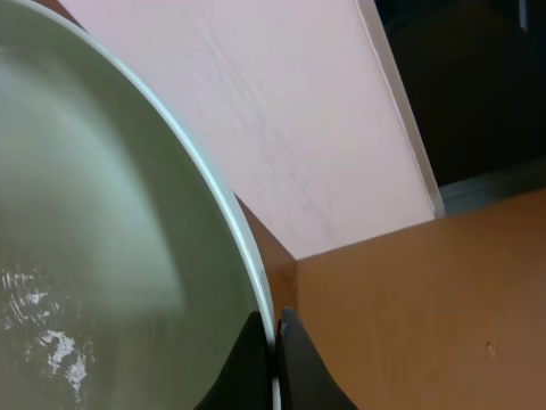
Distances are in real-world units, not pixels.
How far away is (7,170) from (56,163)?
22 millimetres

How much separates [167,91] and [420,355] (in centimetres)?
66.5

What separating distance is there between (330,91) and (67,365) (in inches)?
23.07

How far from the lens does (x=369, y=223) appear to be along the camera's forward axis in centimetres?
87.8

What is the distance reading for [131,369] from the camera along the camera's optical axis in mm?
137

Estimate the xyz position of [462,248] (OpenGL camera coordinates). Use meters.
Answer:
(0.396, -0.092, -0.780)

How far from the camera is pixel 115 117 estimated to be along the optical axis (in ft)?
0.382

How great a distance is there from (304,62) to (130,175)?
0.534 meters

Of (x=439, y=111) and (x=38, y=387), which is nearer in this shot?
(x=38, y=387)

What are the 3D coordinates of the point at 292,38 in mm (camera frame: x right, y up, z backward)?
(31, 258, -570)

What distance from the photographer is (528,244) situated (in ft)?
2.356

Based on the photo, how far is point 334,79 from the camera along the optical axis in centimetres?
62.0

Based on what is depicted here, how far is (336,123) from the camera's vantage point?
0.683 meters

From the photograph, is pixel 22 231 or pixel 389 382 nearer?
pixel 22 231

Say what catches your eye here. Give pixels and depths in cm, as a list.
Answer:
- pale blue-green plate [51, 229]: 13.4 cm

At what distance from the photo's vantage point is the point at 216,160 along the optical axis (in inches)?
29.34

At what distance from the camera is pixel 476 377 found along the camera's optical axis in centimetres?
63.3

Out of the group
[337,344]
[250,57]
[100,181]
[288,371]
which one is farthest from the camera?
[337,344]
